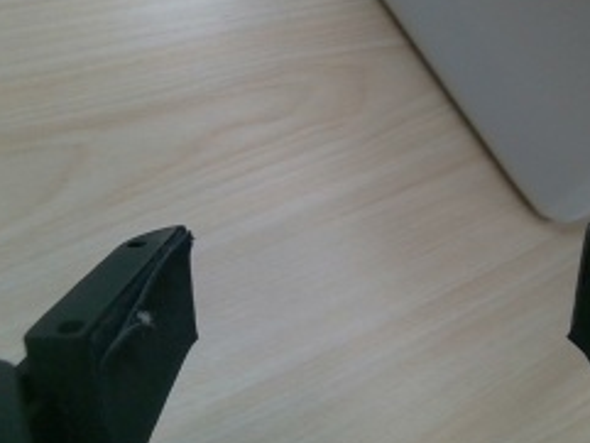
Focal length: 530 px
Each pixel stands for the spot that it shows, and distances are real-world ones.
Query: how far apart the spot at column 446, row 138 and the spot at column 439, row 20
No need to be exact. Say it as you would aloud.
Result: Fifty-two millimetres.
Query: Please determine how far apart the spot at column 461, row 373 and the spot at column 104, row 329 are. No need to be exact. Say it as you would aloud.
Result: One hundred forty-four millimetres.
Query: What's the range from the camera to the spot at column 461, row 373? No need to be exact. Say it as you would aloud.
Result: One hundred eighty-one millimetres.
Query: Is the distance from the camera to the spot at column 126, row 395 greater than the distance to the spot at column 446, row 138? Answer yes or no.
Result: No.
